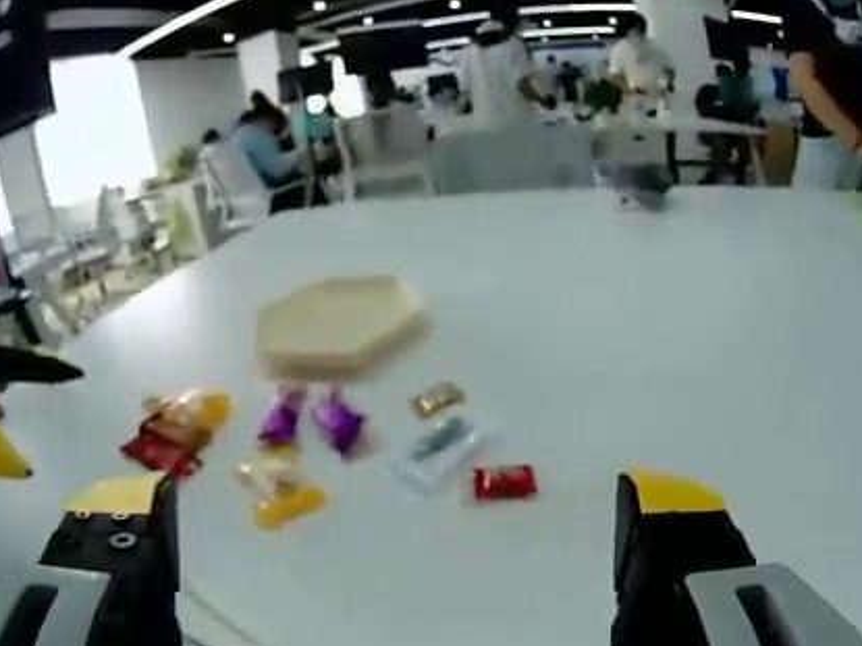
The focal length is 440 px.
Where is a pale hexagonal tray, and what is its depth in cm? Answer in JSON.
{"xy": [333, 327], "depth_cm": 53.7}
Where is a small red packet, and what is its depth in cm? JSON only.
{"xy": [495, 482], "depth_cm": 26.8}
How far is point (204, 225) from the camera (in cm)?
379.4
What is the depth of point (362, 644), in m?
0.18
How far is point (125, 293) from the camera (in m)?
3.29
